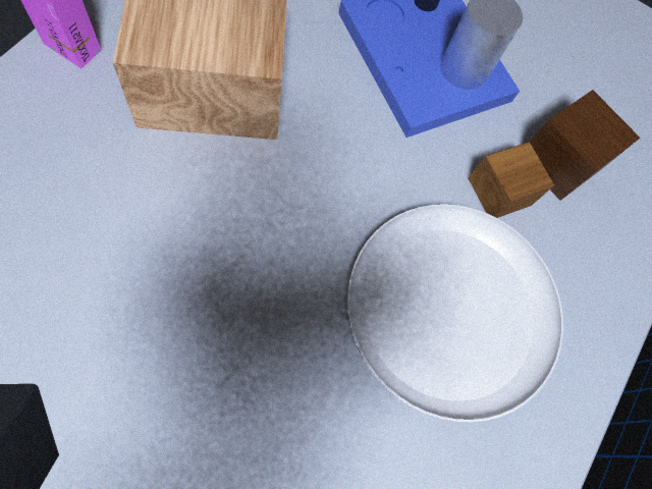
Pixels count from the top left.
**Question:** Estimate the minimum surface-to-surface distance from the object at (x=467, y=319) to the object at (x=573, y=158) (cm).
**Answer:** 6.4

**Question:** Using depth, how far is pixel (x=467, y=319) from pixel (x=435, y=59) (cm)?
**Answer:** 22.7

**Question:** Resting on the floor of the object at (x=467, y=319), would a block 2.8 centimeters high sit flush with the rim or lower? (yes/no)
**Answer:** no

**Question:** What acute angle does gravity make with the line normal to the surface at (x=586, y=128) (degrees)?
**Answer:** 0

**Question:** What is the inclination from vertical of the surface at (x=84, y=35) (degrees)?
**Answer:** 0

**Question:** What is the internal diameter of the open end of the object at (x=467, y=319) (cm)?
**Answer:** 15.7

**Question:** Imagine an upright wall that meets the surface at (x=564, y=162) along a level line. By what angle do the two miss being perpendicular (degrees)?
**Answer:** 90

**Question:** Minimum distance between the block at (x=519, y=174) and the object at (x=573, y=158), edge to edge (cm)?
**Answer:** 1.5

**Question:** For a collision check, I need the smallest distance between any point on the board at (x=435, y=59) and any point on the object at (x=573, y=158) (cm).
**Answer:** 4.2

